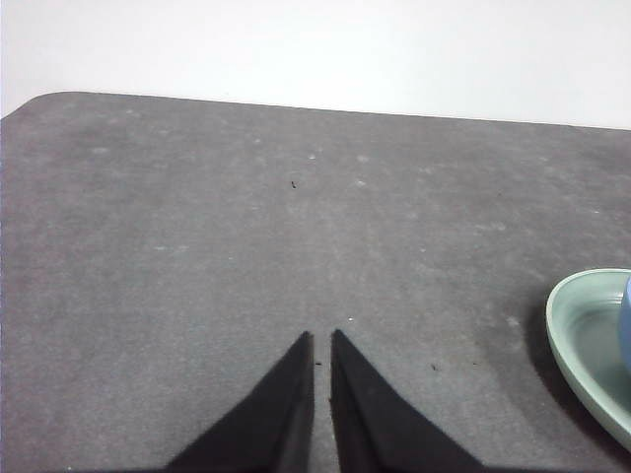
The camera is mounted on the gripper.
* **the point at 131,371 distance from lens (cm):** 25.2
* **the point at 284,306 depth (from camera) (cm):** 31.1
* **the point at 183,394 observed depth (cm):** 24.3
* **dist the point at 284,306 to the point at 234,217 (cm):** 12.8
* **the point at 198,20 camera range (cm):** 62.2
* **closest to lens, the point at 385,32 or the point at 126,415:** point at 126,415
